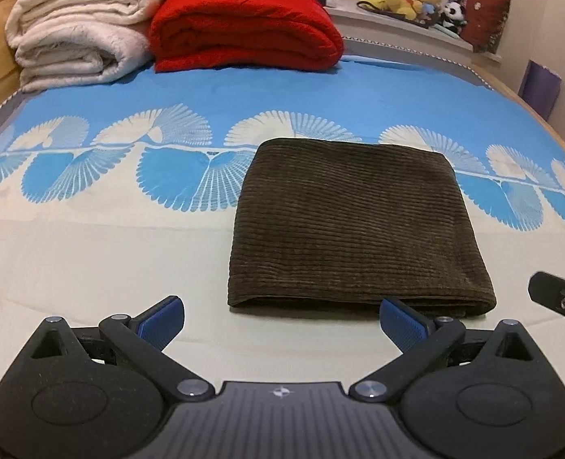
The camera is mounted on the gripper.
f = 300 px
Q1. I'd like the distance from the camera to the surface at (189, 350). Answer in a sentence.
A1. The surface at (189, 350) sits 29.2 cm from the camera.

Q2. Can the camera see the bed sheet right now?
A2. Yes

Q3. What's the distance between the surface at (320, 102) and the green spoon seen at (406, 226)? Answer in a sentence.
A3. There isn't a green spoon in this view.

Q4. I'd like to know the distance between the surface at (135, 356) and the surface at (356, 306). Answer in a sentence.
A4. Between the surface at (135, 356) and the surface at (356, 306), the distance is 29.9 cm.

